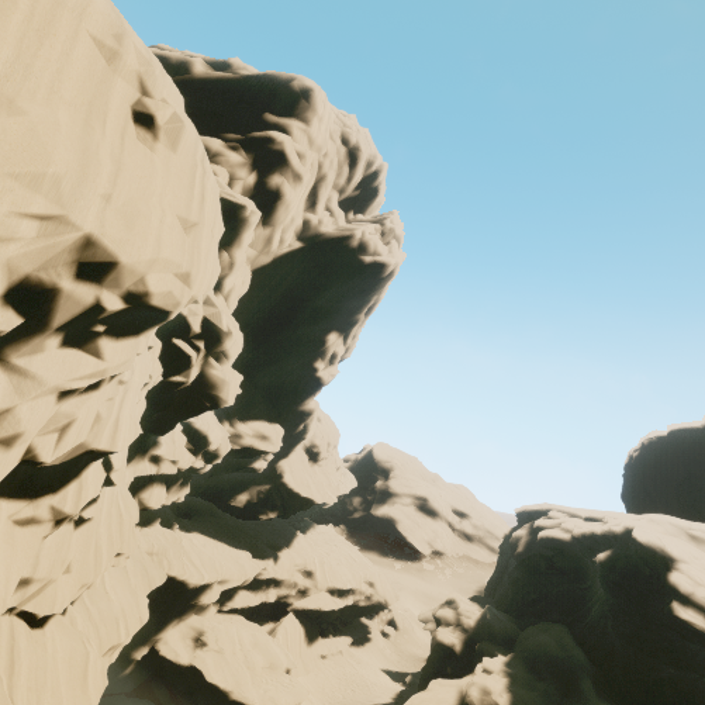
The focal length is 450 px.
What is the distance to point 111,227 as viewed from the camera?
9.03 m

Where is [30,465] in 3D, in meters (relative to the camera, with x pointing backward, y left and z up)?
(-9.53, 6.73, -2.31)

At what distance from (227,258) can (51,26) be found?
43.0 ft

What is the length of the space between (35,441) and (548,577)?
42.4 metres

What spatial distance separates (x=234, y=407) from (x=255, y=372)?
12.6 feet

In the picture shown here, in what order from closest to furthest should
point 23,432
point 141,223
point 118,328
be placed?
point 23,432
point 141,223
point 118,328

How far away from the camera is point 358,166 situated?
37.9m

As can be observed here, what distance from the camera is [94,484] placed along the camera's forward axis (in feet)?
40.0

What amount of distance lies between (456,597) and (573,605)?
9467mm

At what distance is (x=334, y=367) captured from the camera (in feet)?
151

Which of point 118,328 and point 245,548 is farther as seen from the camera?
point 245,548

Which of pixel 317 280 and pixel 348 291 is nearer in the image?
pixel 317 280

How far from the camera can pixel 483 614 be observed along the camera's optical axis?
124ft

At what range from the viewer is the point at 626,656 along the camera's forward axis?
30812 mm

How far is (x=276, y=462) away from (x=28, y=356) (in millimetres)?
40661

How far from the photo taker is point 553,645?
32644 millimetres

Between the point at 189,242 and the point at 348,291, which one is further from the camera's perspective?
the point at 348,291

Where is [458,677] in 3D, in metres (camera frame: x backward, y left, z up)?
(-34.46, -7.71, -23.66)

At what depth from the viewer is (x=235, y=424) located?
37.3 meters

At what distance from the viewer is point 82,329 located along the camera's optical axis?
9.65m

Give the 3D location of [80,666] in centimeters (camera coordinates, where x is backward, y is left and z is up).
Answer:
(-1295, 752, -861)

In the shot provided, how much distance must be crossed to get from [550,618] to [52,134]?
43790mm

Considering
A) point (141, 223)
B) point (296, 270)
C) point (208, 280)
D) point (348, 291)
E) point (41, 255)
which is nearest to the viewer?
point (41, 255)
